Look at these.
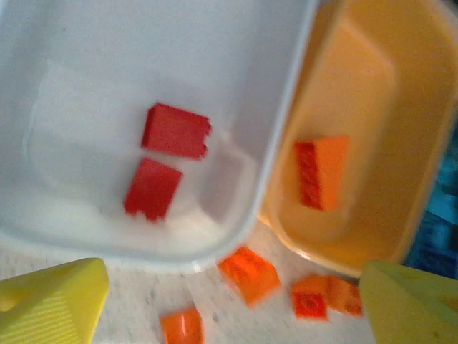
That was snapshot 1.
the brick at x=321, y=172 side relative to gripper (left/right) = right
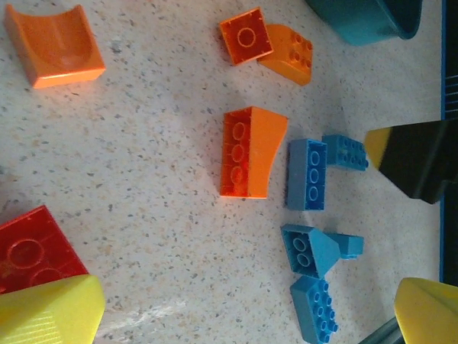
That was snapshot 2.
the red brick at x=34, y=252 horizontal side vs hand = left
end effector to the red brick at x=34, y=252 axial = 3.3 centimeters
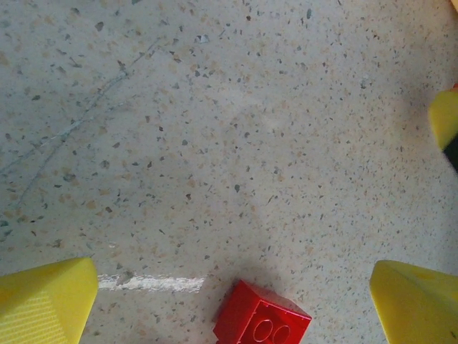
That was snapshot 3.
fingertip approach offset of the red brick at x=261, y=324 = 2.9 centimeters
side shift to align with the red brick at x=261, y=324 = right 1.6 centimeters
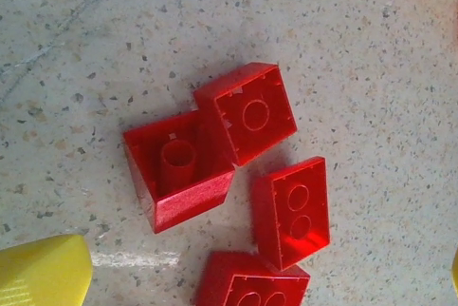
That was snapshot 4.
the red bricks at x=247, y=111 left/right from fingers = left 1.0 centimeters
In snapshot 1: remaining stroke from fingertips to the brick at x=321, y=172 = 14.8 centimeters
